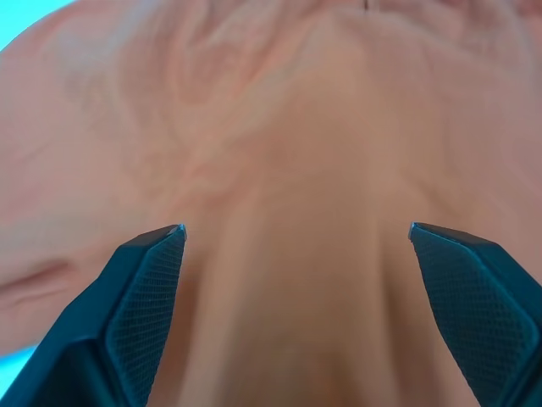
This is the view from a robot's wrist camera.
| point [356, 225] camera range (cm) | 13.8 |
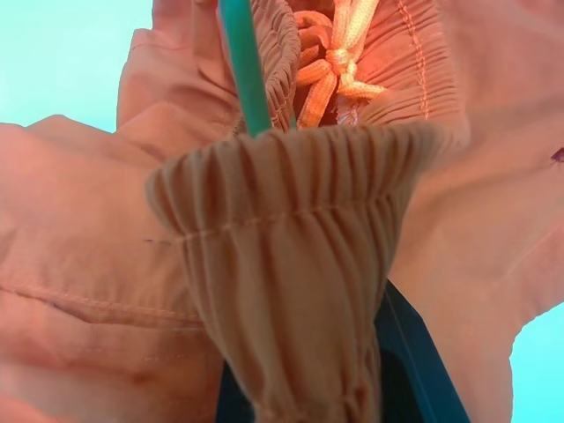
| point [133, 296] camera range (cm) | 8.0 |
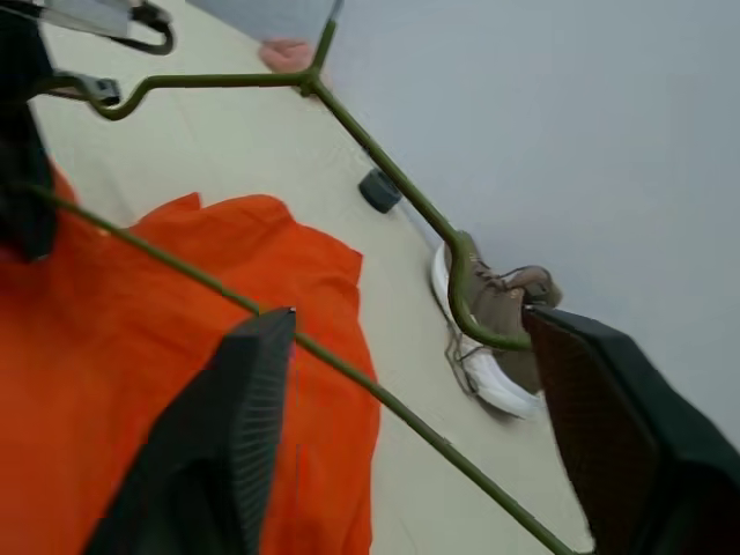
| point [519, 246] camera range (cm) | 67.8 |
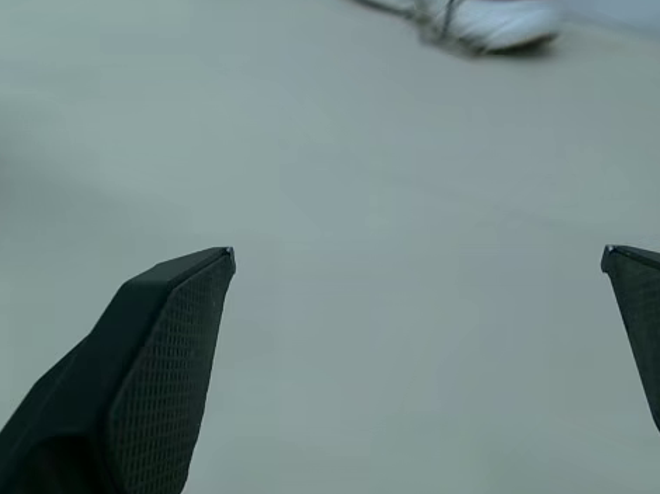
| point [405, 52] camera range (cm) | 44.6 |
